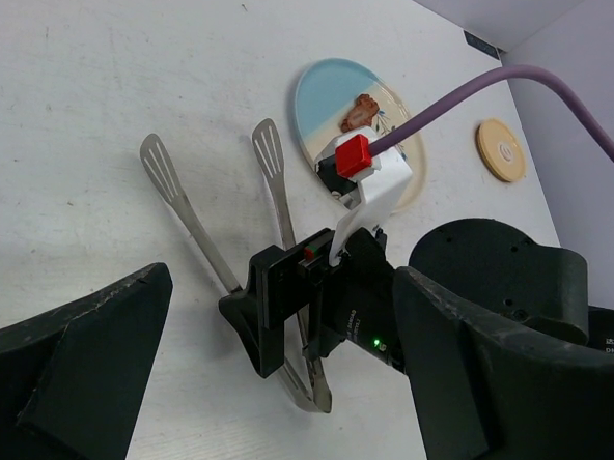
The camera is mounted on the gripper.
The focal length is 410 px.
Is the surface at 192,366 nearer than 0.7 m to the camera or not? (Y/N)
Y

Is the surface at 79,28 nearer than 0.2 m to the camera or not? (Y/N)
N

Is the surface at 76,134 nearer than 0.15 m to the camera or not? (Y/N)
N

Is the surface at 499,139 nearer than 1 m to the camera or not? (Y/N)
Y

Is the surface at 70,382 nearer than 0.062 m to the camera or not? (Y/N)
N

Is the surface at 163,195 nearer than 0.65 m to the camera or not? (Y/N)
Y

